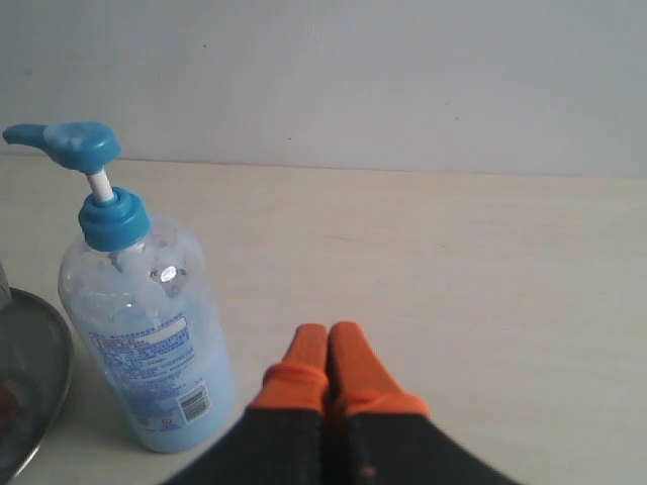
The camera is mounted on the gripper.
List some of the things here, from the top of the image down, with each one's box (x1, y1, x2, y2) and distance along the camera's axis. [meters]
1. blue soap pump bottle: [3, 122, 234, 453]; 0.284 m
2. dark gray metal pan: [0, 288, 74, 484]; 0.448 m

